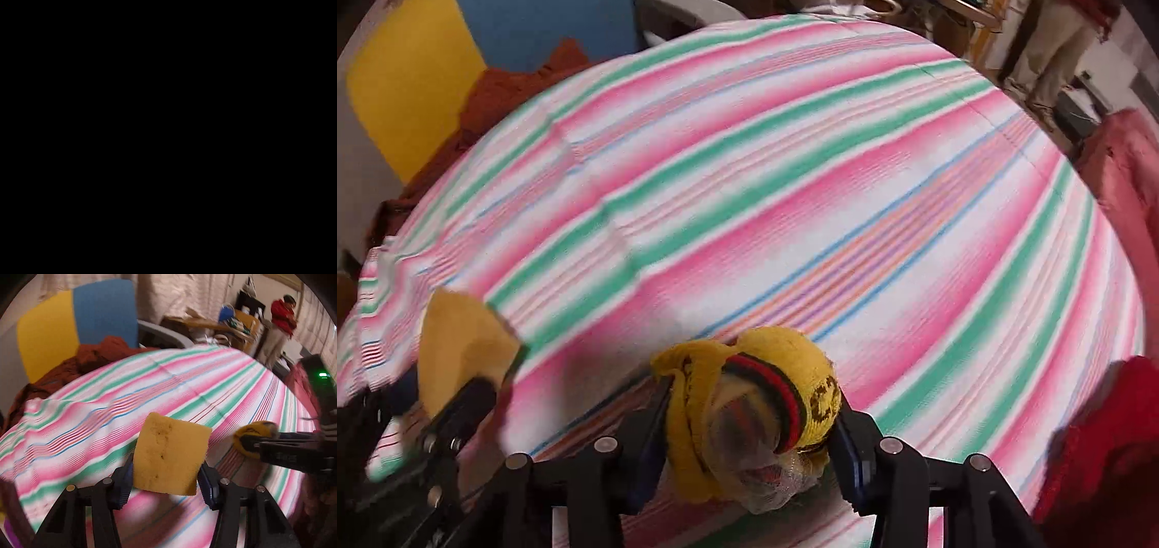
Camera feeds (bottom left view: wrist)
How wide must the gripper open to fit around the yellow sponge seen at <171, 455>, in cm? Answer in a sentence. Side to side, the width of the yellow sponge seen at <171, 455> is about 5.5 cm.
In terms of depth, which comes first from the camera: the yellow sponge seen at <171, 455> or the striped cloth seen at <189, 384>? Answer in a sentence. Looking at the yellow sponge seen at <171, 455> and the striped cloth seen at <189, 384>, the camera sits closer to the yellow sponge.
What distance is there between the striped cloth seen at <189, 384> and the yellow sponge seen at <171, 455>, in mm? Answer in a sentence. The direct distance between the striped cloth seen at <189, 384> and the yellow sponge seen at <171, 455> works out to 193 mm.
